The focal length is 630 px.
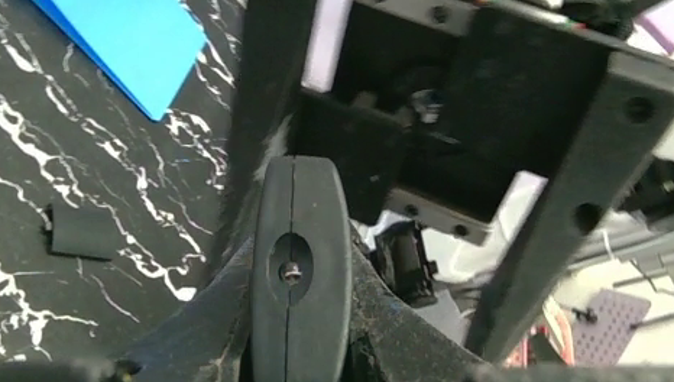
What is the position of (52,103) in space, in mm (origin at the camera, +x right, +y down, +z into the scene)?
(-230, -71, 492)

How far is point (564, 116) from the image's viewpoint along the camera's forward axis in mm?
187

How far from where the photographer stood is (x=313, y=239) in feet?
0.298

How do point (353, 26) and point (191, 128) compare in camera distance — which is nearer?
point (353, 26)

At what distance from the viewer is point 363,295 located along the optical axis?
0.336 ft

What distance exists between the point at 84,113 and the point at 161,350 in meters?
0.484

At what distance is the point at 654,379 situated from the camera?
0.112ft

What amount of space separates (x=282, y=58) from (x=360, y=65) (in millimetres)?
38

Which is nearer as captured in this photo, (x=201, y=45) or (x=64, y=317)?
(x=64, y=317)

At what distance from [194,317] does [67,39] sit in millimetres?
507

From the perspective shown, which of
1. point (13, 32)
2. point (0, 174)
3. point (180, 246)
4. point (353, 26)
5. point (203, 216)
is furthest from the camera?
point (203, 216)

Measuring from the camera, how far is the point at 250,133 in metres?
0.187

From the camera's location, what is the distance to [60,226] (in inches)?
18.05

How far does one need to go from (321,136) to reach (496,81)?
0.061m

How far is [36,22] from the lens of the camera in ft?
1.655

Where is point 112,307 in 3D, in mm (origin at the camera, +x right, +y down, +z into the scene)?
(-173, 89, 475)

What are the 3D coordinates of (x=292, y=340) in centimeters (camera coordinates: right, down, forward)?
(-0.6, 2.0, 8.5)

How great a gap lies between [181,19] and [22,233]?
1.049 feet

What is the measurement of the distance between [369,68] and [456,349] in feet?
0.480

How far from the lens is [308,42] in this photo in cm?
18.2

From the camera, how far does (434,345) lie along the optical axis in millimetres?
83

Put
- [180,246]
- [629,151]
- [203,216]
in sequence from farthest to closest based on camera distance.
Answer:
[203,216], [180,246], [629,151]

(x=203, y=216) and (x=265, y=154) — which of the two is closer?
(x=265, y=154)
